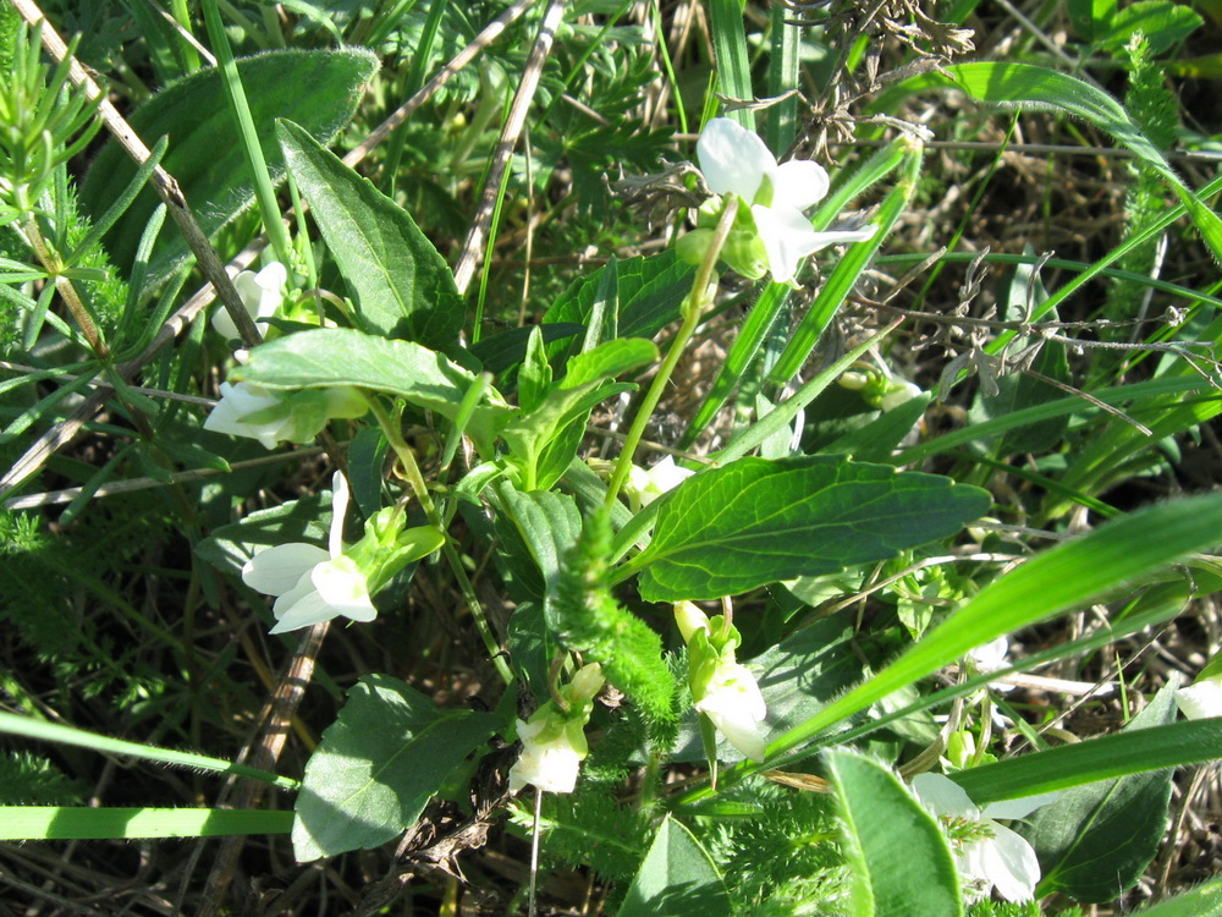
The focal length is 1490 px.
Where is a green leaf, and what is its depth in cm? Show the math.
Location: (792, 522)
Edge pixels: (620, 570), (983, 493)
Apparent size = sqrt((983 - 620)**2 + (570 - 493)**2) = 371 px
Actual size ~ 4.0 cm
Depth = focal length * actual size / apparent size = 1490 * 4.0 / 371 = 16.1 cm
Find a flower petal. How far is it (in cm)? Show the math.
Location: (736, 708)
Edge pixels: (719, 663), (755, 759)
Apparent size = sqrt((755 - 719)**2 + (759 - 663)**2) = 103 px
Actual size ~ 1.2 cm
Depth = focal length * actual size / apparent size = 1490 * 1.2 / 103 = 17.4 cm
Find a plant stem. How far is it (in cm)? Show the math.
Location: (677, 345)
Edge pixels: (606, 504), (736, 196)
Apparent size = sqrt((736 - 606)**2 + (504 - 196)**2) = 334 px
Actual size ~ 3.5 cm
Depth = focal length * actual size / apparent size = 1490 * 3.5 / 334 = 15.6 cm
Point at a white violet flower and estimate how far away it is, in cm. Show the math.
Location: (766, 201)
Edge pixels: (710, 122), (808, 254)
Apparent size = sqrt((808 - 710)**2 + (254 - 122)**2) = 164 px
Actual size ~ 1.7 cm
Depth = focal length * actual size / apparent size = 1490 * 1.7 / 164 = 15.4 cm
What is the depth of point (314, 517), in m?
0.20
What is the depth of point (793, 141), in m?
0.22
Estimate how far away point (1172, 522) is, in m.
0.14
